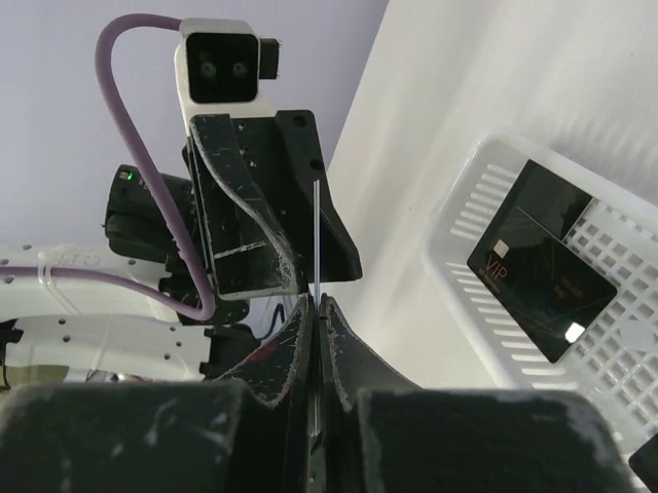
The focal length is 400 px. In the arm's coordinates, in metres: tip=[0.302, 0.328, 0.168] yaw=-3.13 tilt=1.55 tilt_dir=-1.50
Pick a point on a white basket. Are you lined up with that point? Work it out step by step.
White basket: at (611, 365)
Spot straight below the gripper: (592, 364)
Error right in the picture ≈ 0.009 m
Error up in the picture ≈ -0.003 m
Picture right, in the arm's axes = (cos(yaw), sin(yaw)) = (cos(-3.13), sin(-3.13)) = (-1.000, -0.012)
Picture up, in the arm's axes = (-sin(yaw), cos(yaw)) = (0.012, -1.000)
Move = error right × picture right + error up × picture up = 0.009 × (-1.000, -0.012) + (-0.003) × (0.012, -1.000) = (-0.009, 0.003) m
Target = tip + move = (0.302, 0.328) + (-0.009, 0.003) = (0.293, 0.331) m
Length of the move = √((-0.009)² + 0.003²) = 0.009 m
Lined up (within 0.02 m)? 0.009 < 0.02, so yes
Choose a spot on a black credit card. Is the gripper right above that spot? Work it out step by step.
Black credit card: at (553, 295)
Spot straight below the gripper: (592, 364)
Error right in the picture ≈ -0.003 m
Error up in the picture ≈ 0.040 m
Picture right, in the arm's axes = (cos(yaw), sin(yaw)) = (cos(-3.13), sin(-3.13)) = (-1.000, -0.012)
Picture up, in the arm's axes = (-sin(yaw), cos(yaw)) = (0.012, -1.000)
Move = error right × picture right + error up × picture up = -0.003 × (-1.000, -0.012) + 0.040 × (0.012, -1.000) = (0.003, -0.040) m
Target = tip + move = (0.302, 0.328) + (0.003, -0.040) = (0.305, 0.288) m
Length of the move = √(0.003² + (-0.040)²) = 0.040 m
Lined up (within 0.02 m)? 0.040 ≥ 0.02, so no
